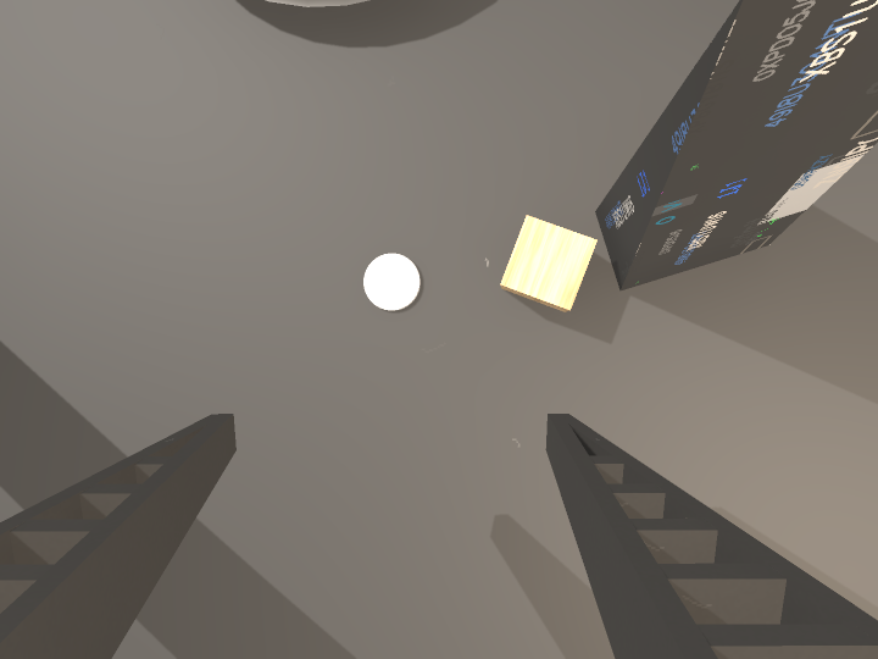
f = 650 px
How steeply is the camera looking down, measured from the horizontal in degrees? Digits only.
83
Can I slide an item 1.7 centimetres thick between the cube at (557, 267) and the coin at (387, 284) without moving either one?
Yes.
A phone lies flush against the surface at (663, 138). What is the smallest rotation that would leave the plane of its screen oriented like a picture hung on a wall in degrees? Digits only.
0
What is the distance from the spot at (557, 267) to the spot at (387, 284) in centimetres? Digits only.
6.2
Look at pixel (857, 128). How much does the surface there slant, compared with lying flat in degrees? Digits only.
79
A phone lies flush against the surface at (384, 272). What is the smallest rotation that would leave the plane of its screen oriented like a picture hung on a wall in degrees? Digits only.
90
